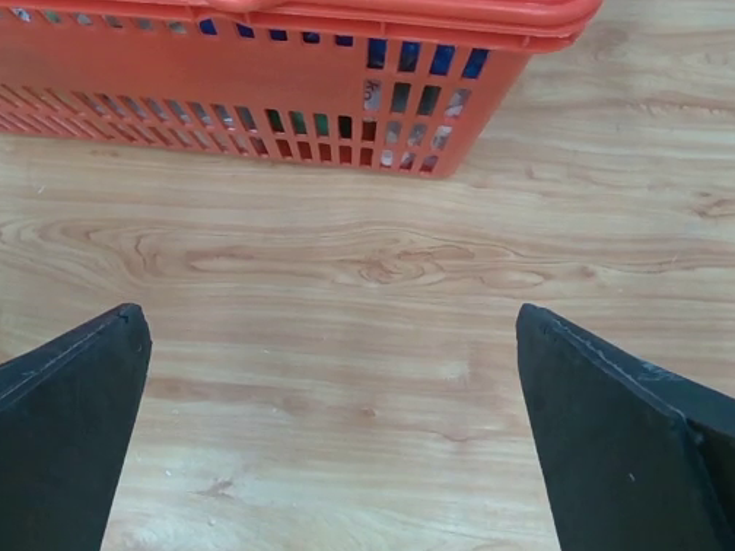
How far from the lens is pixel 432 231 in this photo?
18.17 inches

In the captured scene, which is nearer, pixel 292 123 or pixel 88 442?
pixel 88 442

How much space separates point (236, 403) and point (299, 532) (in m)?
0.09

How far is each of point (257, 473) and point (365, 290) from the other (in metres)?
0.14

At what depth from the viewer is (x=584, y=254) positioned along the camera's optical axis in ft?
1.50

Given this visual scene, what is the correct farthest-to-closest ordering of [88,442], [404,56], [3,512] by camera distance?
[404,56], [88,442], [3,512]

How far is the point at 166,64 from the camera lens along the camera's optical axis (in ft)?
1.04

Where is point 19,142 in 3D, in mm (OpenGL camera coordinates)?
(-281, 108, -483)

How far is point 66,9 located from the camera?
25.2 cm

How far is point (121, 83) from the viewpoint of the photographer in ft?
1.15

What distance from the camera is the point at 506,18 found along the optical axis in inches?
8.94

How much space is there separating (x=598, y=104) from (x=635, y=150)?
0.149ft

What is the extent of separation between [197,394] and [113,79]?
8.48 inches

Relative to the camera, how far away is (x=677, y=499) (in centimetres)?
8.3

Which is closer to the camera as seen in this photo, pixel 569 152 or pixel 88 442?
pixel 88 442

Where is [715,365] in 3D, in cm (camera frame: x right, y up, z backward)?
(23.4, -6.0, -43.6)

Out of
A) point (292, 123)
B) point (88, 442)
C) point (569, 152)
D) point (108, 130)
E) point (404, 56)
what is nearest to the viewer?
point (88, 442)

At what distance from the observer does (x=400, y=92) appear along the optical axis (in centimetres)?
33.2

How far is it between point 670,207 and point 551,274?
0.10 m

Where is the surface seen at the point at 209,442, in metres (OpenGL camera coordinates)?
(-0.108, -0.113, -0.425)

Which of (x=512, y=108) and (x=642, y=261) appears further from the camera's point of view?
(x=512, y=108)

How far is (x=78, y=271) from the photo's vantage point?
456mm

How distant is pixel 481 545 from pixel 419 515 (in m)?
0.04
